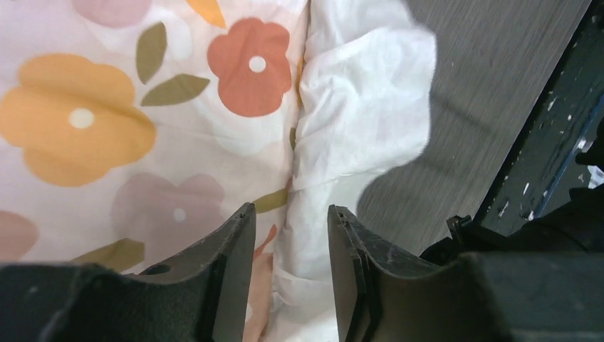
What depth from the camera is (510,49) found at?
30.9 centimetres

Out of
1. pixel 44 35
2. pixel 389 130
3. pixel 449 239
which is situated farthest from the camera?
pixel 449 239

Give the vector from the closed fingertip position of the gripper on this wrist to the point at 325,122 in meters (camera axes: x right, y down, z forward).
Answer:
(0.017, -0.046, 0.023)

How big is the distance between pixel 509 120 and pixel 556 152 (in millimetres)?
71

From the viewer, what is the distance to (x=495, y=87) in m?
0.31

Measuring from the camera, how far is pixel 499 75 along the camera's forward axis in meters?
0.31

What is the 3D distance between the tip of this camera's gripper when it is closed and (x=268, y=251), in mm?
63

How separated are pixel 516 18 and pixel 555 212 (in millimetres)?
201

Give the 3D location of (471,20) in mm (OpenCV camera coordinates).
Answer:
(165, -148, 297)

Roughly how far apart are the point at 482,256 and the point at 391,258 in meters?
0.05

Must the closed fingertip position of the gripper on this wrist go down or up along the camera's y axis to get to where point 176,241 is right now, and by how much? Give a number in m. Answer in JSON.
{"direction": "down", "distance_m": 0.020}

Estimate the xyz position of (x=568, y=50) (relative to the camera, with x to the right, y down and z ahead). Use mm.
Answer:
(279, -127, 320)

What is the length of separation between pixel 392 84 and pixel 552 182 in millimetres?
278

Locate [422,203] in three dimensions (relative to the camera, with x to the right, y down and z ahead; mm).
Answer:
(126, 33, 323)

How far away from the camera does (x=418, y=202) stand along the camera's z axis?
32.2 centimetres

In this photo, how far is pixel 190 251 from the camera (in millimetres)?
89

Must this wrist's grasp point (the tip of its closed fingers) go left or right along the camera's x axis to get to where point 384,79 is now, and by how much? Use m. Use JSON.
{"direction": "right", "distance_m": 0.055}

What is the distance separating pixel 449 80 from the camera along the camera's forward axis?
30.4 cm

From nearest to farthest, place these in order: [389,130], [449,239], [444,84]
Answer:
[389,130] → [449,239] → [444,84]

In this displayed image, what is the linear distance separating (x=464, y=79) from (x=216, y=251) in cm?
31.0

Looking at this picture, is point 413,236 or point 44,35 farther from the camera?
point 413,236

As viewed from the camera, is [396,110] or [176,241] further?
[396,110]

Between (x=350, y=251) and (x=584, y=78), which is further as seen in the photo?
(x=584, y=78)

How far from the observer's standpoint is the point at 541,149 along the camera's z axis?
1.096 feet

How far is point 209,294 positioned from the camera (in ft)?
0.23

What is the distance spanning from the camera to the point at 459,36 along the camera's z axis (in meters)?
0.30
